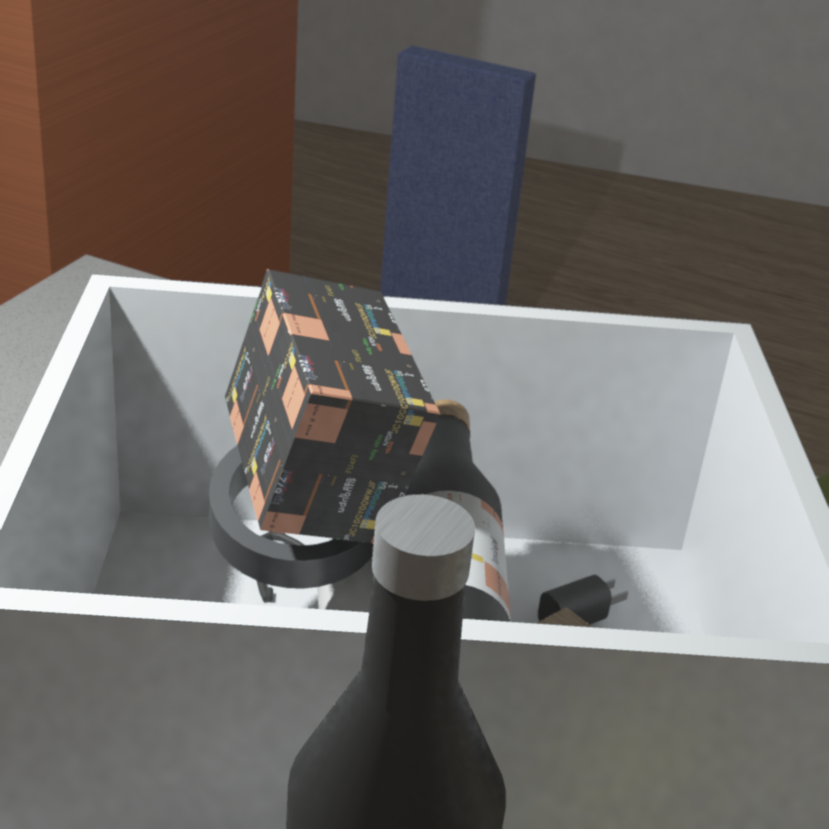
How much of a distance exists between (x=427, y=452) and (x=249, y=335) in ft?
0.396

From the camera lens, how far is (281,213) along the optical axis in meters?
2.020

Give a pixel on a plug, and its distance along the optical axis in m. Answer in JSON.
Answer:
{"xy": [581, 598], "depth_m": 0.795}

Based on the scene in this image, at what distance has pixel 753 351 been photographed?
780mm

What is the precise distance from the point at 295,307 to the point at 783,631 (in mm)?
297

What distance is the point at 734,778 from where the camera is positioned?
59.2 cm

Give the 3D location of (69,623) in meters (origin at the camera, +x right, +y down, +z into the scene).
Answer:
(-0.143, 0.087, 0.546)

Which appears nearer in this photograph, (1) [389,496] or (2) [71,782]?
(2) [71,782]

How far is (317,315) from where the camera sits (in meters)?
0.683

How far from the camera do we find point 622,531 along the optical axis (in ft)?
2.884

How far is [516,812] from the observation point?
0.605m

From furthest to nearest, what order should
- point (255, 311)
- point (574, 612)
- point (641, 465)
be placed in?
point (641, 465) > point (574, 612) > point (255, 311)

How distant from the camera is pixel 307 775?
44.3 centimetres

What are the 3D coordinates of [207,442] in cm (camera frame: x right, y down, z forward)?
(-13.2, 1.8, 84.3)

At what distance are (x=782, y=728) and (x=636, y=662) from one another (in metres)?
0.077

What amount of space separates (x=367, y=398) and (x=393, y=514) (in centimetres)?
23.3

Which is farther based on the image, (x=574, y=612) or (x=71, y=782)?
(x=574, y=612)

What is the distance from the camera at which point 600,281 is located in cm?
335.7
